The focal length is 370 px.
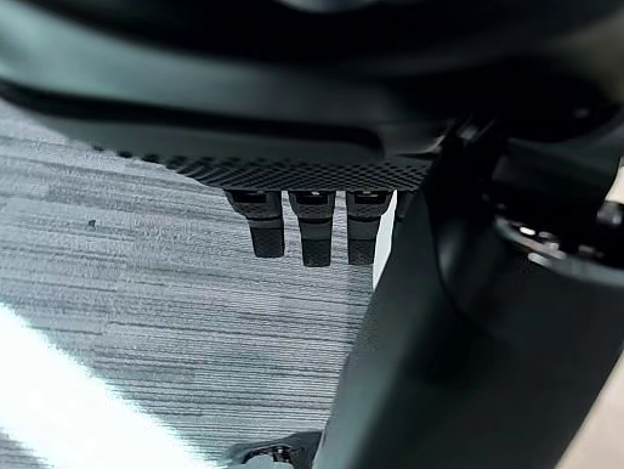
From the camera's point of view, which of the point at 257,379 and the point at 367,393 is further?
the point at 257,379

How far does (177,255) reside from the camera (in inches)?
26.55

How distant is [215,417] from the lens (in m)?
0.626

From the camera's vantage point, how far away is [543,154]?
0.193 feet

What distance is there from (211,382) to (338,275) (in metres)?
0.273

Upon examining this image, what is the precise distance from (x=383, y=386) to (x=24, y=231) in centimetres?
77.0

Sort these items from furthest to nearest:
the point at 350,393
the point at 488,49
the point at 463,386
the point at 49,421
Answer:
the point at 49,421, the point at 350,393, the point at 463,386, the point at 488,49

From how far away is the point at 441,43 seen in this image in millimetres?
50

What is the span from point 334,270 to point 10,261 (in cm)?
53.3

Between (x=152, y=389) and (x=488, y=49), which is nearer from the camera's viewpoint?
(x=488, y=49)

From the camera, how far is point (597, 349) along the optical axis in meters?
0.062

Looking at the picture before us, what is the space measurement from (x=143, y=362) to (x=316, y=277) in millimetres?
310

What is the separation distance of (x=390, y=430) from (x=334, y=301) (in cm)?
58.8

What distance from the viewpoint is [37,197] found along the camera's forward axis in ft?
2.257

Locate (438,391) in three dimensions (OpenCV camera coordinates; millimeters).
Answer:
(27, 33, 75)

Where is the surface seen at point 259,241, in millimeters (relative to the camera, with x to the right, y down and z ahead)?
(-22, 3, 160)

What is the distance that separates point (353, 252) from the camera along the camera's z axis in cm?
15.4

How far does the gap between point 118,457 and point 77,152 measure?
512 mm

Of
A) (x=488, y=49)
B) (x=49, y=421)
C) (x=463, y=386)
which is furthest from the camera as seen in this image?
(x=49, y=421)

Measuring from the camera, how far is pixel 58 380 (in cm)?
63.1

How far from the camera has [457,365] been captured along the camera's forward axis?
7.1cm

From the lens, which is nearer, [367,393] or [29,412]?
[367,393]

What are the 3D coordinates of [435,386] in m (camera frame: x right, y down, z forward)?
(0.026, 0.032, 0.075)
